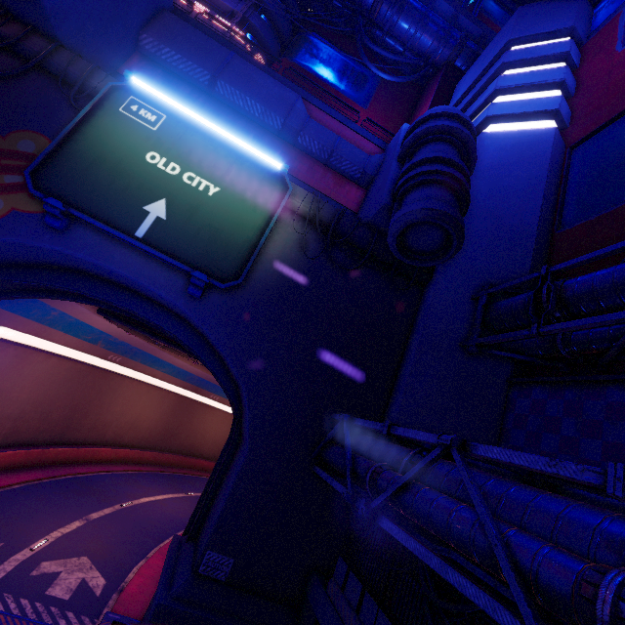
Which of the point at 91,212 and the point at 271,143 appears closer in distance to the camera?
the point at 91,212

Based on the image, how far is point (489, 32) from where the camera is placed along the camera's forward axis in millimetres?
28156

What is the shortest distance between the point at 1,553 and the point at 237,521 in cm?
1244

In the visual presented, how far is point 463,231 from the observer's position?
10.6m

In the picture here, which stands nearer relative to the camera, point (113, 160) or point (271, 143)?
point (113, 160)

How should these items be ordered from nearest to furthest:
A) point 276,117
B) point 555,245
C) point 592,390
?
1. point 592,390
2. point 555,245
3. point 276,117

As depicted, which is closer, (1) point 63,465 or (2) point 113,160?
(2) point 113,160

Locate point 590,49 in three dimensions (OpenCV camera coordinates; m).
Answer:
(15.45, -14.63, 17.38)

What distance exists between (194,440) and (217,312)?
34.2 meters

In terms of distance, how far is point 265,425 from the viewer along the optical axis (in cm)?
1127

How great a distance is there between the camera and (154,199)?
37.0 ft

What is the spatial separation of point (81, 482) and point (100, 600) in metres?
12.6

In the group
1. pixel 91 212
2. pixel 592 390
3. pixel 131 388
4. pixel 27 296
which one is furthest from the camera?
pixel 131 388

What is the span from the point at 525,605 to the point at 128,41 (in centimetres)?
2241

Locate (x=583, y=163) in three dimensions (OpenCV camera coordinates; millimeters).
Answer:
(12276, -6746, 14156)

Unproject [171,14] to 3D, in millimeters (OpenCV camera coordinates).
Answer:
(-7102, -15014, 15727)

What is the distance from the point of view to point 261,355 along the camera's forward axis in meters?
11.8

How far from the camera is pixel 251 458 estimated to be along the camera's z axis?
35.7 ft

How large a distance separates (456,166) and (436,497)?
11.4 meters

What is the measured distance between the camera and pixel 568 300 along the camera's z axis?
30.6 feet

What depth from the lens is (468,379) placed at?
38.2ft

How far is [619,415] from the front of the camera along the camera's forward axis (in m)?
7.79

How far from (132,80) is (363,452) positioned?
1568cm
